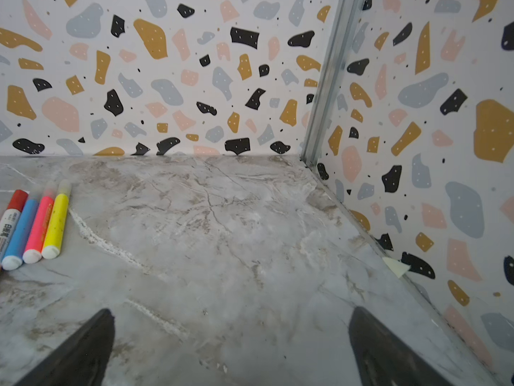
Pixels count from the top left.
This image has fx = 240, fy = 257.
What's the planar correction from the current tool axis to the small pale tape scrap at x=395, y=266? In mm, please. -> right by 209 mm; down by 137 mm
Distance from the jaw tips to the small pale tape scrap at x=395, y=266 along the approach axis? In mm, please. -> about 163 mm
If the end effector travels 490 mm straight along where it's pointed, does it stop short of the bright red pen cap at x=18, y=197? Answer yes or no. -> no
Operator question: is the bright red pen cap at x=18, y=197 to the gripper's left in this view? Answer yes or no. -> yes
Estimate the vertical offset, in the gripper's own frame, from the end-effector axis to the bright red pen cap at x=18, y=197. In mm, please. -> down by 64 mm
